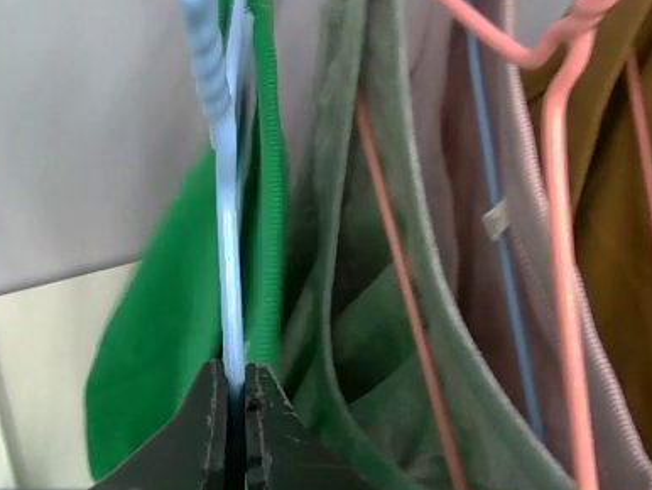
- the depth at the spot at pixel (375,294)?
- roughly 0.282 m
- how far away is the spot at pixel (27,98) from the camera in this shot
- roughly 0.380 m
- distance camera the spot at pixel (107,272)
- roughly 0.570 m
